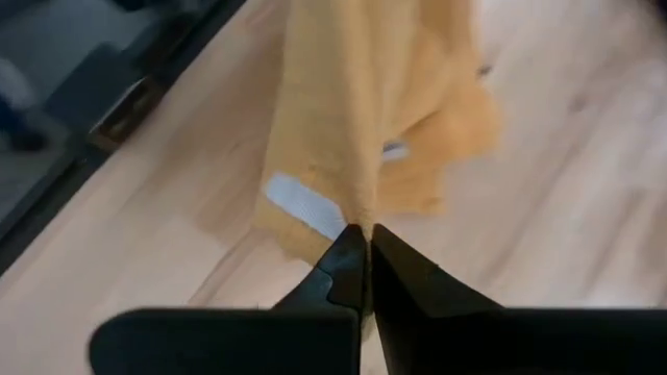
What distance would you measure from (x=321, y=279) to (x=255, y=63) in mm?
204

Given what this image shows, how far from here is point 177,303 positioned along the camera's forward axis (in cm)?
22.6

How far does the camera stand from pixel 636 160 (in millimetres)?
355

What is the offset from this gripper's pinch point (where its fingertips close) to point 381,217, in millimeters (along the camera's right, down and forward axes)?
(29, 5, 162)

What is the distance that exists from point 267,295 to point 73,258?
123 millimetres

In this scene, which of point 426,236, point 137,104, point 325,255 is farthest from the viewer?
point 426,236

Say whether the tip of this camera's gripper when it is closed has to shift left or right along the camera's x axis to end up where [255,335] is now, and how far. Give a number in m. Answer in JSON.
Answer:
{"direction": "left", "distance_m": 0.018}

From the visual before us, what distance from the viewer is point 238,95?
0.23 metres

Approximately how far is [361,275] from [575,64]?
0.37m

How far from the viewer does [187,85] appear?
0.22 metres

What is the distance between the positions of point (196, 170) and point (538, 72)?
311 millimetres

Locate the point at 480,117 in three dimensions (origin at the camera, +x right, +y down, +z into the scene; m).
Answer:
(0.127, -0.061, 0.290)

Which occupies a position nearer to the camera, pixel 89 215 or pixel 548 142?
pixel 89 215

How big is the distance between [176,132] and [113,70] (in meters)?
0.06

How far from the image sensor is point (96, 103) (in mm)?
168

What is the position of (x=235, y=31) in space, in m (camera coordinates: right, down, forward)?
(-0.067, -0.107, 0.232)

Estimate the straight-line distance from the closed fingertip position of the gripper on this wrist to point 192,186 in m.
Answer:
0.16

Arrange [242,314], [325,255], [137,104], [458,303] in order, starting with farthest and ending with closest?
[137,104], [325,255], [458,303], [242,314]

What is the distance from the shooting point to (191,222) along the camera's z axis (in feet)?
0.74

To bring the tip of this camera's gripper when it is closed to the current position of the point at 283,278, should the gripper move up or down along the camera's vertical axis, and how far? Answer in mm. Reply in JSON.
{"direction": "down", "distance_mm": 47}

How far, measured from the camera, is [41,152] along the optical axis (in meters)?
0.20

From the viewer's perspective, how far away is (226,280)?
0.768 ft

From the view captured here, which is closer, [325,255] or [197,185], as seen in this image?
[325,255]

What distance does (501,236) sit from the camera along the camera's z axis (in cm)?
30.5

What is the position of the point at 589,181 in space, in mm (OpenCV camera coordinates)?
(257, -6, 336)

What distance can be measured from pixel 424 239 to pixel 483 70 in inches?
6.12

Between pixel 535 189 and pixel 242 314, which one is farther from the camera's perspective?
pixel 535 189
